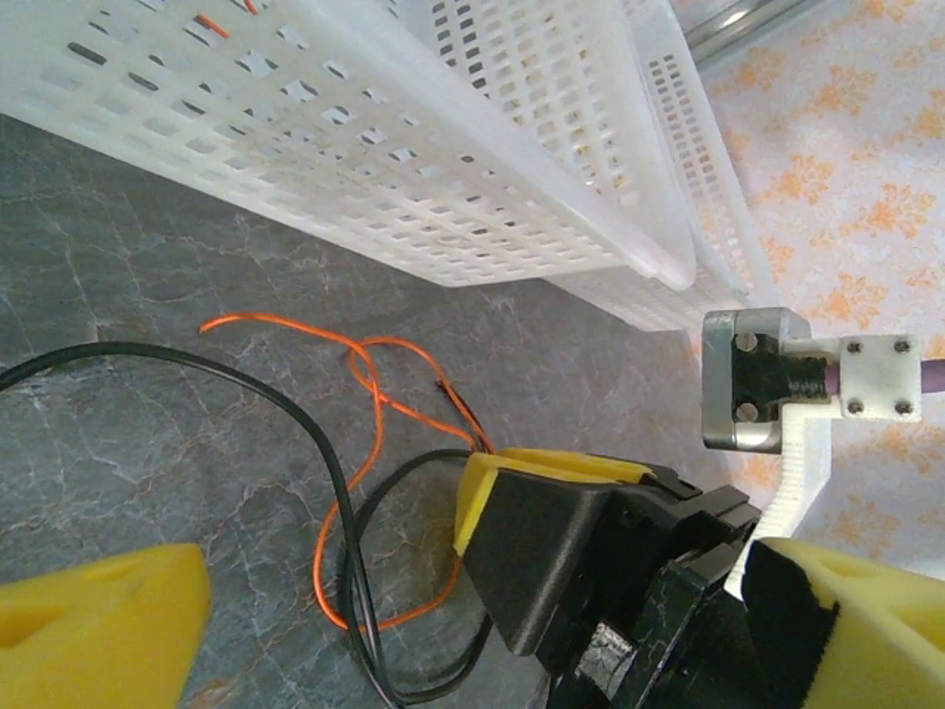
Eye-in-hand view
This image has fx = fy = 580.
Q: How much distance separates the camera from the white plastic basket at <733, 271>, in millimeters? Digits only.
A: 307
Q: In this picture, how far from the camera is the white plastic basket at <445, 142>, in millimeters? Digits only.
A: 113
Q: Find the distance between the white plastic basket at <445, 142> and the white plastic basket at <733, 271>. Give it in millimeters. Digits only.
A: 243
